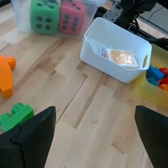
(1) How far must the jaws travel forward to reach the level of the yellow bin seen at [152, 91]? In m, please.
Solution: Looks like 0.292 meters.
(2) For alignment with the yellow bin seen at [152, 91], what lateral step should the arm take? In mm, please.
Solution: Close to 180 millimeters right.
